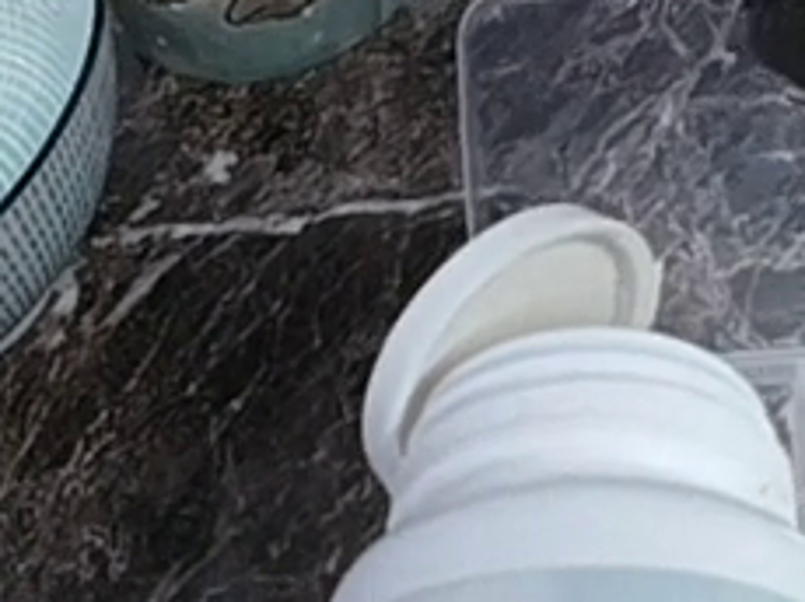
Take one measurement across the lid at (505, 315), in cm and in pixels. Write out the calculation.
Real size ≈ 3.3 cm
Edge pixels: (365, 404), (637, 233)
Size in the image = √((637 − 365)² + (404 − 233)²) = 321 px
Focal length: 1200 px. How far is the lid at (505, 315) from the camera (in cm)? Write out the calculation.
Depth = focal length × real size / size in the image = 1200 × 3.3 / 321 = 12.3 cm
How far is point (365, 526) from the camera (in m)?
0.200
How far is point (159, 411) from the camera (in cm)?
21.4
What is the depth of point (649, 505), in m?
0.090
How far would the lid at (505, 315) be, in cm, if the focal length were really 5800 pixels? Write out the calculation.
Depth = focal length × real size / size in the image = 5800 × 3.3 / 321 = 59.6 cm
